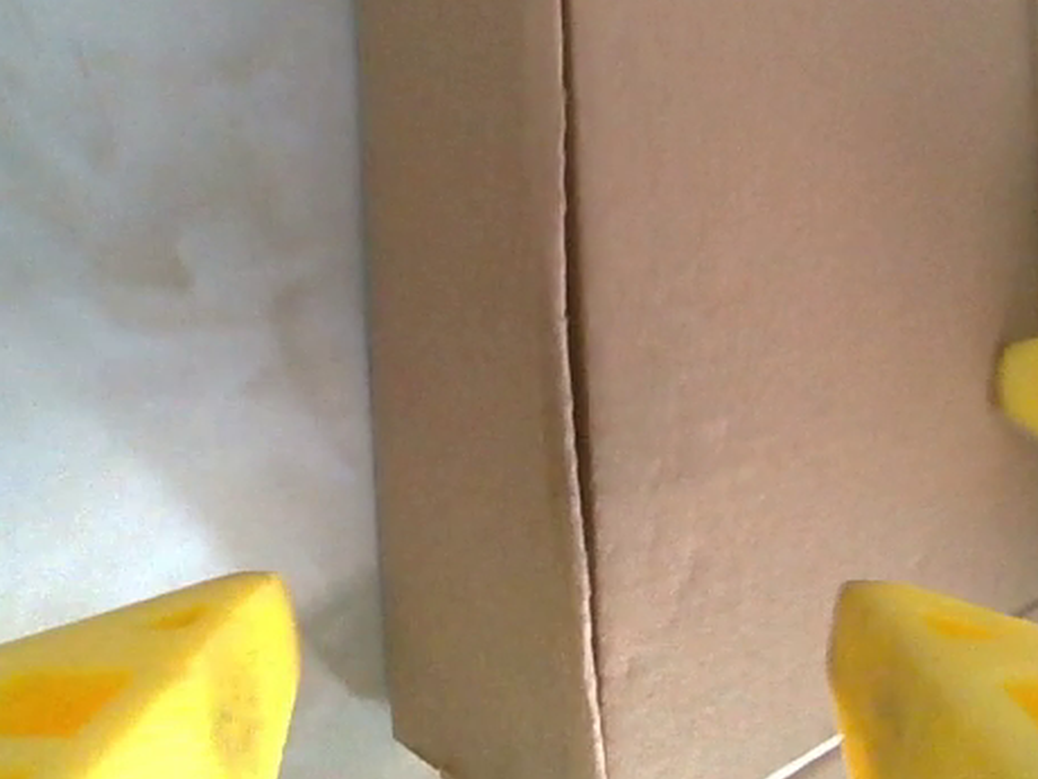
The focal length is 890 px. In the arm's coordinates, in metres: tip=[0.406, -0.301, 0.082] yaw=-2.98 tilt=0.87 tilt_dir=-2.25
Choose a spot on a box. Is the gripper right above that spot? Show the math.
Box: at (709, 244)
Going straight down, the gripper lands at: (300, 535)
Error right in the image ≈ 0.038 m
Error up in the image ≈ 0.046 m
Image right, in the arm's axes = (cos(yaw), sin(yaw)) = (cos(-2.98), sin(-2.98)) = (-0.987, -0.161)
Image up, in the arm's axes = (-sin(yaw), cos(yaw)) = (0.161, -0.987)
Move = error right * image right + error up * image up = 0.038 * (-0.987, -0.161) + 0.046 * (0.161, -0.987) = (-0.030, -0.052) m
Goal = tip + move = (0.406, -0.301) + (-0.030, -0.052) = (0.376, -0.353) m
Distance to move = sqrt((-0.030)^2 + (-0.052)^2) = 0.060 m
Lined up (within 0.02 m)? 0.060 >= 0.02, so no
